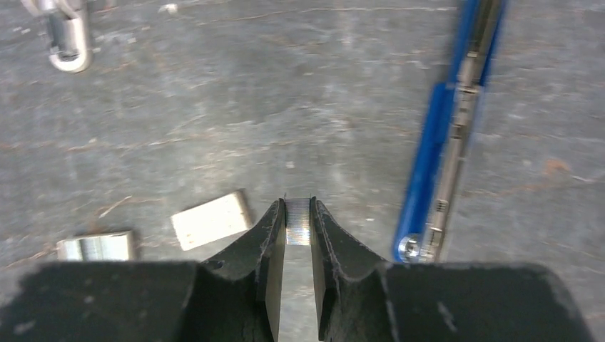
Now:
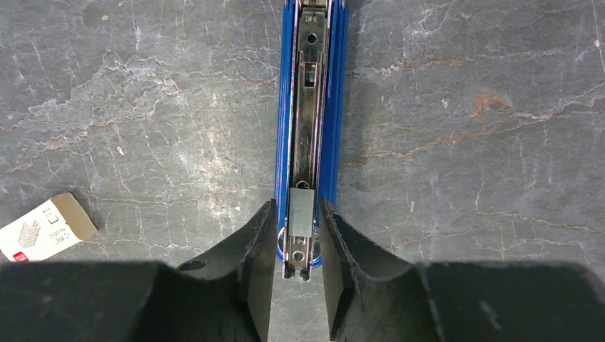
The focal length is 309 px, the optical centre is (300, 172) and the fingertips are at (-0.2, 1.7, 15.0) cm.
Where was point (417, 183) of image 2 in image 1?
[503, 215]
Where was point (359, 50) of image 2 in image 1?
[476, 121]
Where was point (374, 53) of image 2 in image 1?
[485, 124]
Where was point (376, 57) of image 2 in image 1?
[486, 127]
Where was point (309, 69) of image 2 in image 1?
[455, 128]
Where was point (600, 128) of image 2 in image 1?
out of view
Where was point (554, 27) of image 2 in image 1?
[597, 126]
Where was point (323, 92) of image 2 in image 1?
[464, 144]
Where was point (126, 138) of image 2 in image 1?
[298, 156]
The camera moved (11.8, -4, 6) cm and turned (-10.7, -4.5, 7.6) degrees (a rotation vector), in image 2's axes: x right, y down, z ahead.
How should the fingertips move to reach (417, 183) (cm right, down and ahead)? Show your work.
Same point in image 1: (503, 215)
Lens distortion: small
With the camera's turn undone = (503, 215) rotated by (10.7, 4.5, -7.6) degrees = (540, 128)
Disparity in x = 540 - 417 = 123 px
Pixels from centre = 540 - 300 = 240 px
Depth = (focal length * move right - pixels from centre * move ahead) / disparity = (309 * 11.8 - 240 * 6) / 123 = (3646.2 - 1440) / 123 = 2206.2 / 123 = 17.9 cm
Right of the camera = (x - centre x) * depth / focal length = (417 - 300) * 17.9 / 309 = 6.8 cm
Down from the camera = (y - centre y) * depth / focal length = (183 - 172) * 17.9 / 309 = 0.6 cm
From the fingertips = (right, down, depth) - fingertips = (6.8, 0.6, 17.9) - (-0.2, 1.7, 15.0) = (7.0, -1.1, 2.9) cm
Between the fingers? no
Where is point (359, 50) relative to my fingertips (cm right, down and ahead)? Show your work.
Same point in image 1: (476, 121)
Lens distortion: small
With the camera's turn undone = (476, 121) rotated by (10.7, 4.5, -7.6) degrees = (508, 27)
Disparity in x = 508 - 359 = 149 px
Pixels from centre = 508 - 300 = 208 px
Depth = (focal length * move right - pixels from centre * move ahead) / disparity = (309 * 11.8 - 208 * 6) / 149 = (3646.2 - 1248) / 149 = 2398.2 / 149 = 16.1 cm
Right of the camera = (x - centre x) * depth / focal length = (359 - 300) * 16.1 / 309 = 3.1 cm
Down from the camera = (y - centre y) * depth / focal length = (50 - 172) * 16.1 / 309 = -6.4 cm
From the fingertips = (right, down, depth) - fingertips = (3.1, -6.4, 16.1) - (-0.2, 1.7, 15.0) = (3.3, -8.1, 1.1) cm
Between the fingers? no
